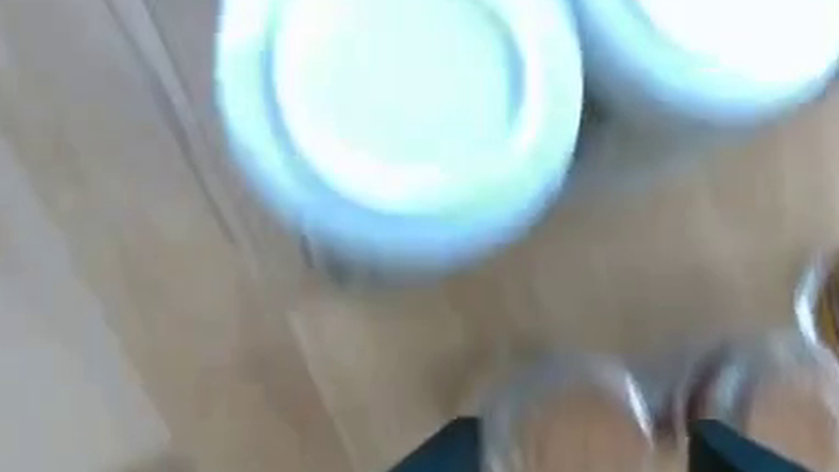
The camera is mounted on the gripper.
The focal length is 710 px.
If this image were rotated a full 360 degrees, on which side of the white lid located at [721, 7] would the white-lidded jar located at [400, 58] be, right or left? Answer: left
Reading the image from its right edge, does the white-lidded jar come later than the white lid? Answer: yes
